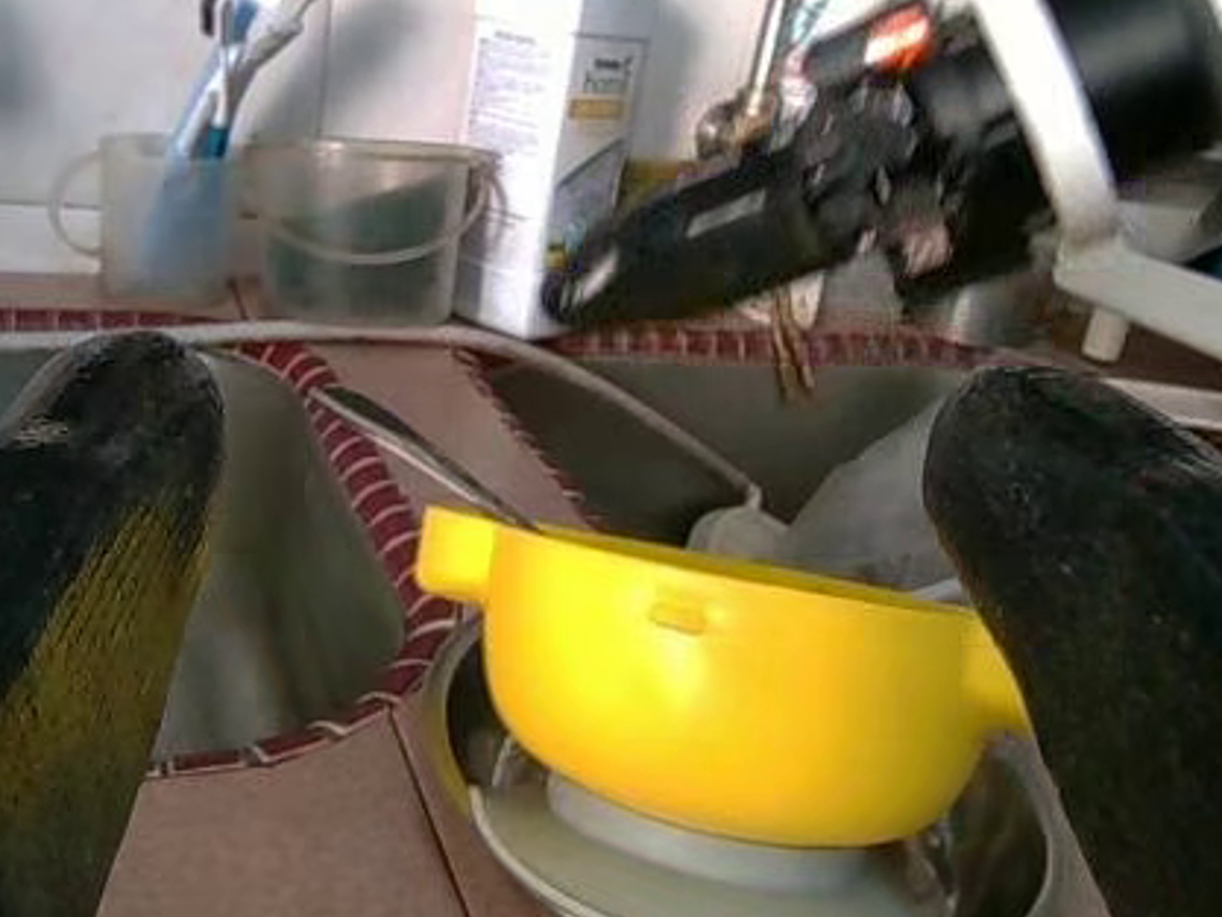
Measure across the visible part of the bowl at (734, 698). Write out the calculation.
Physical span ≈ 10.1 cm
Endpoints: (483, 648), (983, 748)
Span in pixels = √((983 - 483)² + (748 - 648)²) = 510 px
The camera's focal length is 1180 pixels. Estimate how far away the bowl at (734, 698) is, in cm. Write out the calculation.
Distance from the camera = focal length × physical span / span in pixels = 1180 × 10.1 / 510 = 23.4 cm
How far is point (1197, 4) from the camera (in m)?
0.223
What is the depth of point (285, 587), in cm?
53.5
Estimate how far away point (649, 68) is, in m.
0.732
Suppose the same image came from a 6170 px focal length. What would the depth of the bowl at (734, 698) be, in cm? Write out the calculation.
Distance from the camera = focal length × physical span / span in pixels = 6170 × 10.1 / 510 = 122.2 cm
